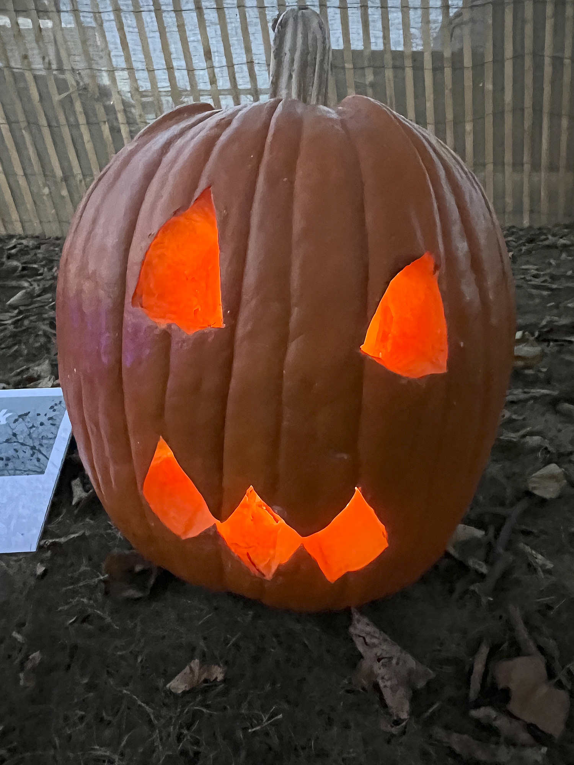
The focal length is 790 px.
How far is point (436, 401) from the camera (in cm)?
55.2
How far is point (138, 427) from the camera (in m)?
0.571
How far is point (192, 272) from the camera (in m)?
0.562
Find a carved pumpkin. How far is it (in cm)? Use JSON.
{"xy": [287, 345], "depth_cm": 52.9}
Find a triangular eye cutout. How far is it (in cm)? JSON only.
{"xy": [183, 271], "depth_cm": 56.3}
